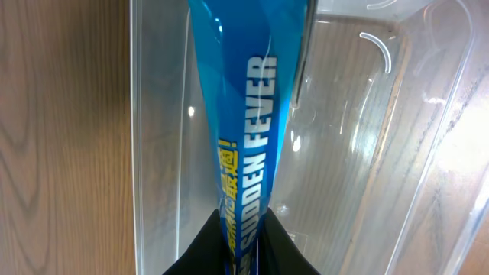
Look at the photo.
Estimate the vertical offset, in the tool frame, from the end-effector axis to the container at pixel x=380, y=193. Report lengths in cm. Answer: Shift 4.2 cm down.
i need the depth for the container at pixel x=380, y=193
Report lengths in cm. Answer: The container sits about 18.0 cm away.
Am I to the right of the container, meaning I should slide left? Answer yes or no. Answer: no
